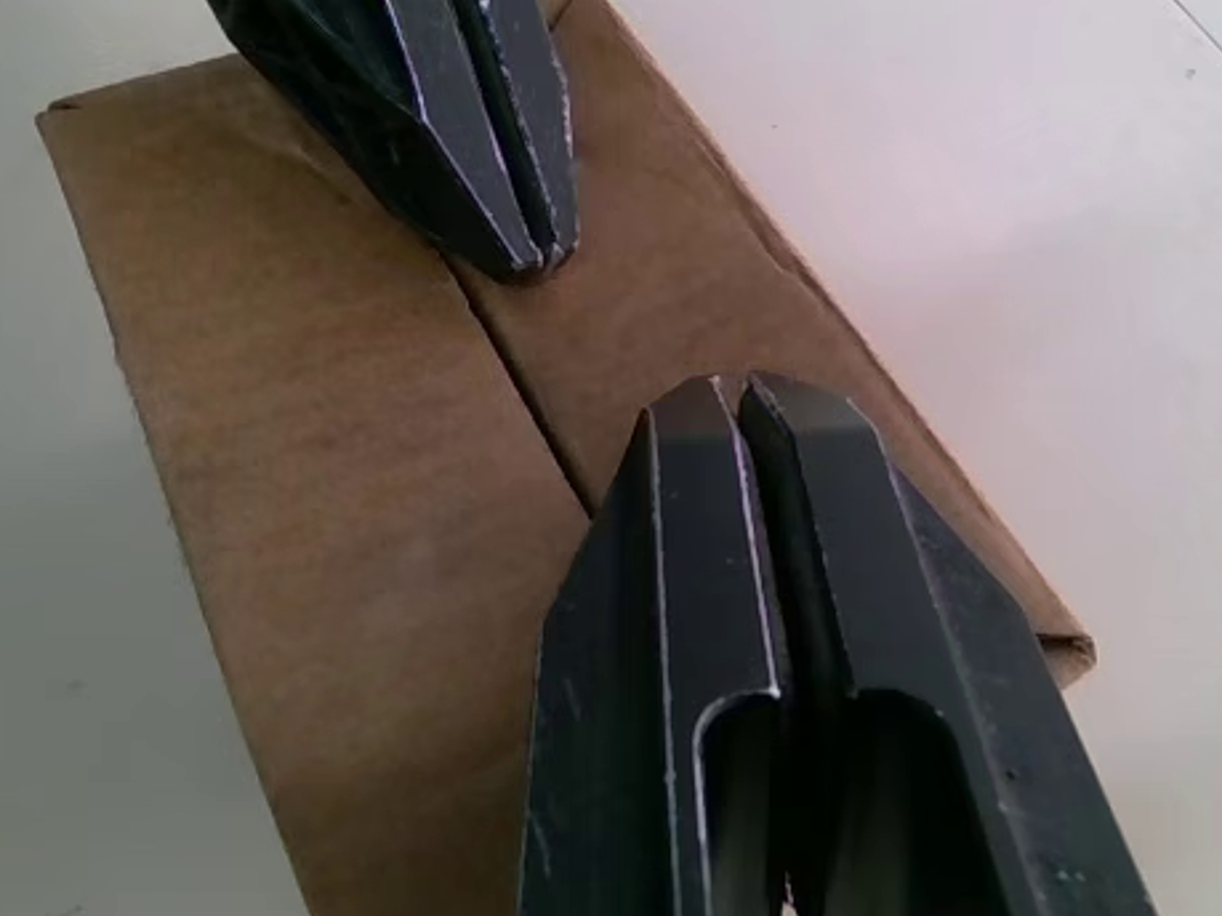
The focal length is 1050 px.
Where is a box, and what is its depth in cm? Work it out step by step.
Position in the image: (384, 432)
Opposite edges: (188, 557), (845, 323)
Span in the image = √((845 − 188)² + (557 − 323)²) = 697 px
Actual span ≈ 7.0 cm
Distance = focal length × actual span / span in the image = 1050 × 7.0 / 697 = 10.5 cm
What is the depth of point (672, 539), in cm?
7.2
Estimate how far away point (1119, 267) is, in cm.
20.5
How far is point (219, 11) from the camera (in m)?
0.112
